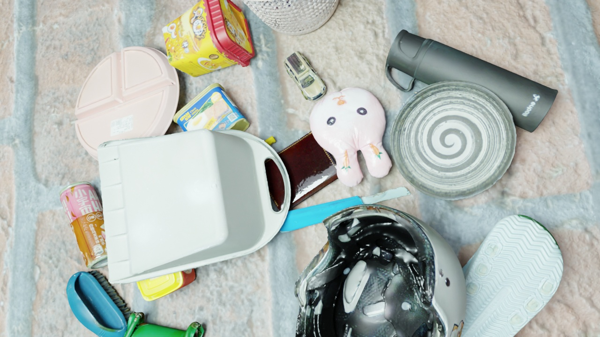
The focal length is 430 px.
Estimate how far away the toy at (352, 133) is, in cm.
68.3
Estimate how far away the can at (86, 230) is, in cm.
75.0
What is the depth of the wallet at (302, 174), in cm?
71.1
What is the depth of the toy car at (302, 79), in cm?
72.9
